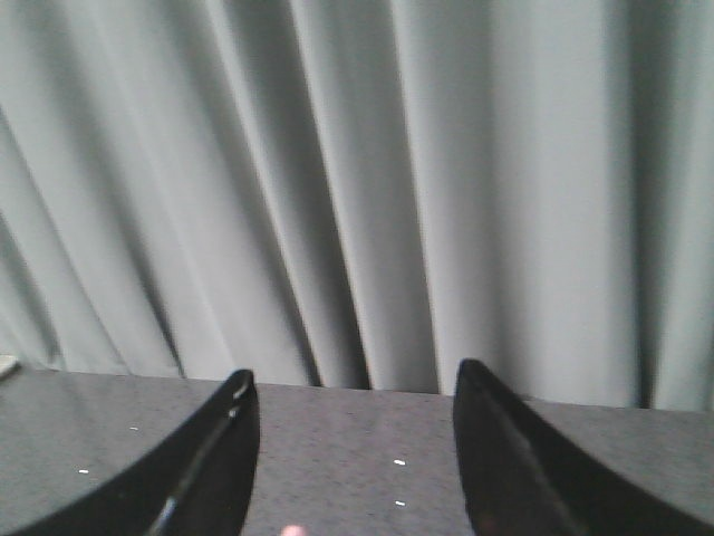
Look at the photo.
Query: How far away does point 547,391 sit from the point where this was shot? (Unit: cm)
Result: 56.7 cm
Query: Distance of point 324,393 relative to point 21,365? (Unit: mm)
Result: 570 mm
